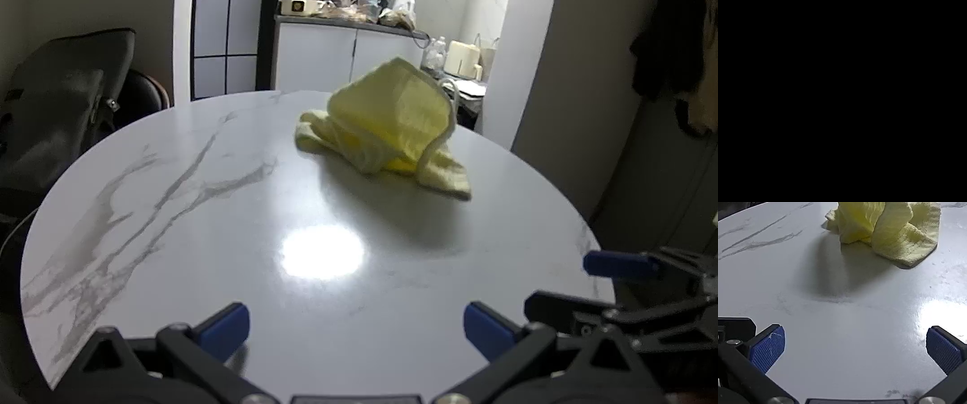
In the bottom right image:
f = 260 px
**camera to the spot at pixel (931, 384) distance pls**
Approx. 15.8 cm

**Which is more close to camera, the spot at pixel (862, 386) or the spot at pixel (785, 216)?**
The spot at pixel (862, 386)

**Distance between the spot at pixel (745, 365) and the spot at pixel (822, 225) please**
Approx. 33.8 cm

